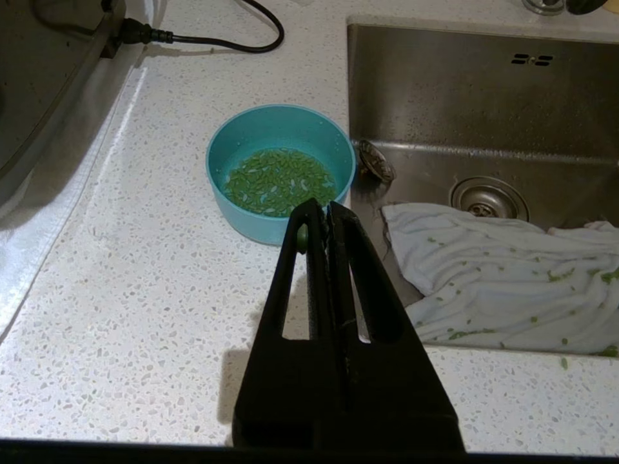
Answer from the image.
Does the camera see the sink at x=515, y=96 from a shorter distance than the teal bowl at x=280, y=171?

No

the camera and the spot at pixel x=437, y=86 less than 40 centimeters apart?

No

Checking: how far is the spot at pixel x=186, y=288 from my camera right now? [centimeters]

29.4 centimeters

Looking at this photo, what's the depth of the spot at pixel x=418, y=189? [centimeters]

60.3 centimeters

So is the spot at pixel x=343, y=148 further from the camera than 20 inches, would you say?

No

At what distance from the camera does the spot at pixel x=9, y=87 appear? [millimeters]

233 millimeters

